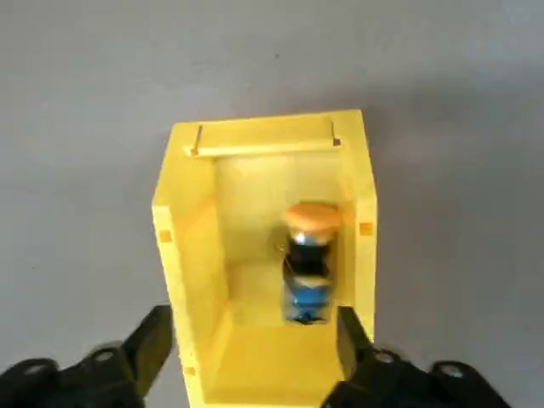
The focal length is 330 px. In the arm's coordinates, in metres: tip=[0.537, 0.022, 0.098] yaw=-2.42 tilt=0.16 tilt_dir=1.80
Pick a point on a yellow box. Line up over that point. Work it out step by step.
Yellow box: pixel (233, 173)
Spot straight below the gripper: (274, 242)
Offset right in the picture ≈ -0.029 m
Offset up in the picture ≈ 0.052 m
Picture right, in the arm's axes = (cos(yaw), sin(yaw)) = (cos(-2.42), sin(-2.42)) = (-0.751, -0.661)
Picture up, in the arm's axes = (-sin(yaw), cos(yaw)) = (0.661, -0.751)
Move = offset right * picture right + offset up * picture up = -0.029 * (-0.751, -0.661) + 0.052 * (0.661, -0.751) = (0.056, -0.020) m
Goal = tip + move = (0.537, 0.022) + (0.056, -0.020) = (0.593, 0.002) m
Length of the move = sqrt(0.056^2 + (-0.020)^2) = 0.059 m
Lined up to begin with (within 0.02 m)? 0.059 >= 0.02, so no
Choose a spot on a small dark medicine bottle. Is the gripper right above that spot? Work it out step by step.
Small dark medicine bottle: pixel (314, 223)
Spot straight below the gripper: (274, 242)
Offset right in the picture ≈ 0.029 m
Offset up in the picture ≈ 0.024 m
Picture right, in the arm's axes = (cos(yaw), sin(yaw)) = (cos(-2.42), sin(-2.42)) = (-0.751, -0.661)
Picture up, in the arm's axes = (-sin(yaw), cos(yaw)) = (0.661, -0.751)
Move = offset right * picture right + offset up * picture up = 0.029 * (-0.751, -0.661) + 0.024 * (0.661, -0.751) = (-0.006, -0.037) m
Goal = tip + move = (0.537, 0.022) + (-0.006, -0.037) = (0.531, -0.015) m
Length of the move = sqrt((-0.006)^2 + (-0.037)^2) = 0.037 m
Lined up (within 0.02 m)? 0.037 >= 0.02, so no
